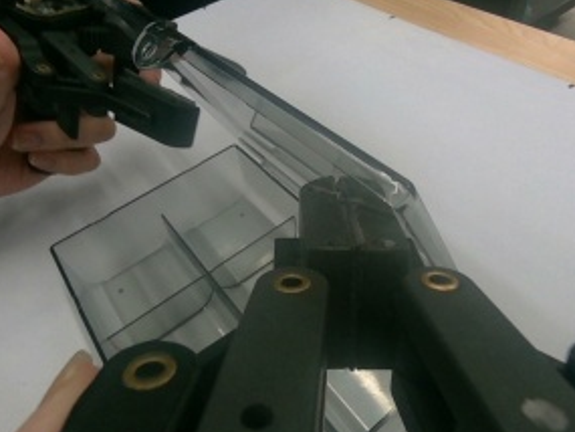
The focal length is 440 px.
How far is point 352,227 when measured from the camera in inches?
3.42

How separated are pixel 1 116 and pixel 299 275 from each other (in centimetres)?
24.8

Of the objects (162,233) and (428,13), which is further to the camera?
(428,13)

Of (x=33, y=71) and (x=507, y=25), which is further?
(x=507, y=25)

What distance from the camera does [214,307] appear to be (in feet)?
0.82

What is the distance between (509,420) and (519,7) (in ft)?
5.74

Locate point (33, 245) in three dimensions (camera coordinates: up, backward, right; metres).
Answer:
(-0.020, -0.310, -0.175)

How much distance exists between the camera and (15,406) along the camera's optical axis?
0.23 m

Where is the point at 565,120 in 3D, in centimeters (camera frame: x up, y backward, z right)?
(7.2, -31.6, 20.8)

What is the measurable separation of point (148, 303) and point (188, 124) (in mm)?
112

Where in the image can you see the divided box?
(142, 269)

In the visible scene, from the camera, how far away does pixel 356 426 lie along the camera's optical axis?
19.7 centimetres

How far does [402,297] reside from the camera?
7.2 centimetres

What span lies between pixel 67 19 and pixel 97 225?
11.1 centimetres

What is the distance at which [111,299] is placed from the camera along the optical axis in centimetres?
26.7

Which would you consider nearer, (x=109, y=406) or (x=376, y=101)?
(x=109, y=406)

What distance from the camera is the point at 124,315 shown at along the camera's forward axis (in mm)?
258

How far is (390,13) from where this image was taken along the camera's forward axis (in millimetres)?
513
